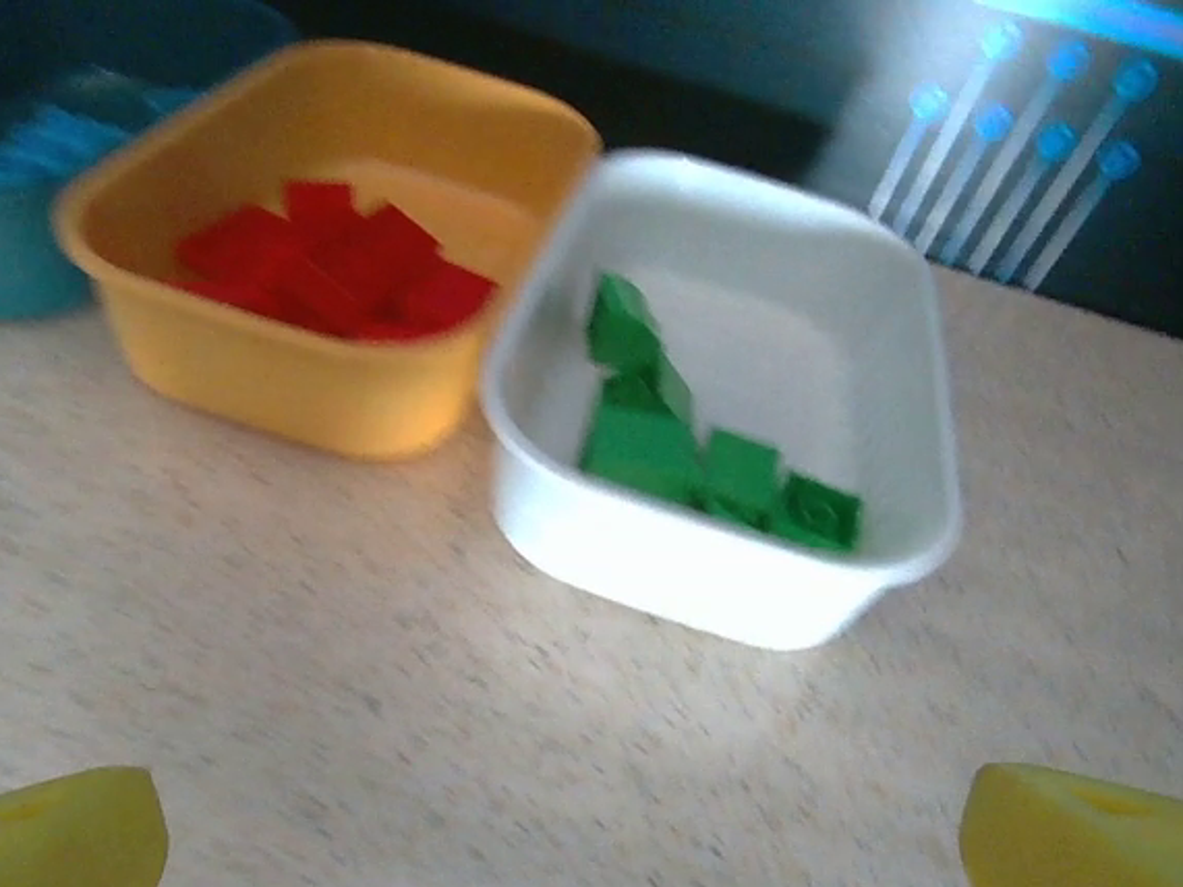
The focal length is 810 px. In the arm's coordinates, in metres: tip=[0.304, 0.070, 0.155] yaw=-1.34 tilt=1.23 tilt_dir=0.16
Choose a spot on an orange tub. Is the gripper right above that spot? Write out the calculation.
Orange tub: at (297, 382)
Going straight down, the gripper lands: below the picture
Gap right in the picture ≈ -0.073 m
Gap up in the picture ≈ 0.184 m
Picture right, in the arm's axes = (cos(yaw), sin(yaw)) = (cos(-1.34), sin(-1.34)) = (0.229, -0.973)
Picture up, in the arm's axes = (-sin(yaw), cos(yaw)) = (0.973, 0.229)
Move = gap right * picture right + gap up * picture up = -0.073 * (0.229, -0.973) + 0.184 * (0.973, 0.229) = (0.162, 0.113) m
Goal = tip + move = (0.304, 0.070) + (0.162, 0.113) = (0.466, 0.183) m
Distance to move = sqrt(0.162^2 + 0.113^2) = 0.198 m
Lined up (within 0.02 m)? 0.198 >= 0.02, so no
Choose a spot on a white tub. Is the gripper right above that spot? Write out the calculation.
White tub: at (670, 570)
Going straight down, the gripper lands: below the picture
Gap right in the picture ≈ 0.056 m
Gap up in the picture ≈ 0.124 m
Picture right, in the arm's axes = (cos(yaw), sin(yaw)) = (cos(-1.34), sin(-1.34)) = (0.229, -0.973)
Picture up, in the arm's axes = (-sin(yaw), cos(yaw)) = (0.973, 0.229)
Move = gap right * picture right + gap up * picture up = 0.056 * (0.229, -0.973) + 0.124 * (0.973, 0.229) = (0.133, -0.026) m
Goal = tip + move = (0.304, 0.070) + (0.133, -0.026) = (0.437, 0.044) m
Distance to move = sqrt(0.133^2 + (-0.026)^2) = 0.136 m
Lined up (within 0.02 m)? 0.136 >= 0.02, so no
